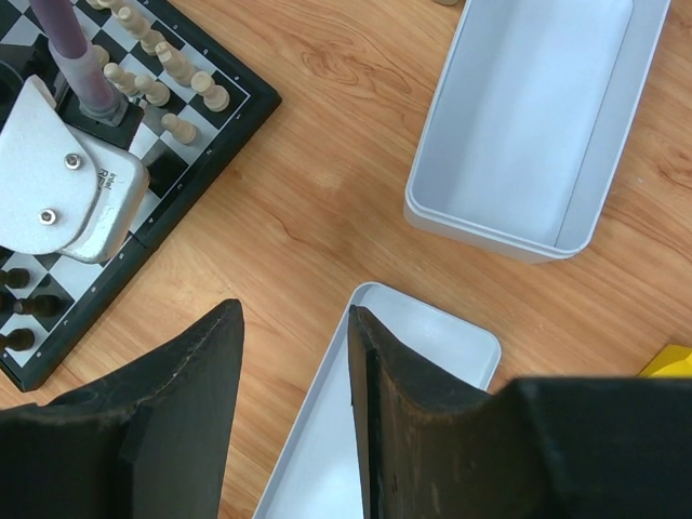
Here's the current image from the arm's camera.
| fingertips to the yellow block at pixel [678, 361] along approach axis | 4.1 cm |
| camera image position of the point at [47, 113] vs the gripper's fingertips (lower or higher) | higher |
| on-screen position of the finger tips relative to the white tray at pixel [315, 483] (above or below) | above |
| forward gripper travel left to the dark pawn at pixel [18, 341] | 8.0 cm |
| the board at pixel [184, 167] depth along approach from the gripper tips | 17.4 cm |
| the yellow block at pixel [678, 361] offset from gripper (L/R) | right by 21.4 cm |
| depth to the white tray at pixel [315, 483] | 31.0 cm |
